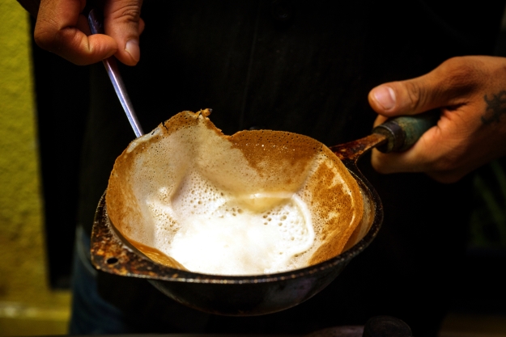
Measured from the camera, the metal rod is 55.4 cm away.
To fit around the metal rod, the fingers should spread 0.8 cm.
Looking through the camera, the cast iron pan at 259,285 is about 44.2 cm away.
